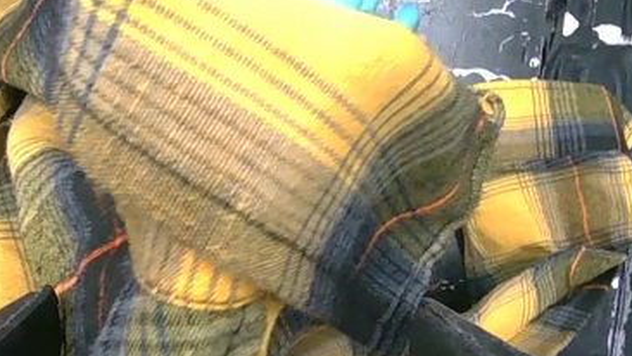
Compute the distance from the fingertips to the plaid cloth located at (242, 178). [mm]
Answer:
About 50mm
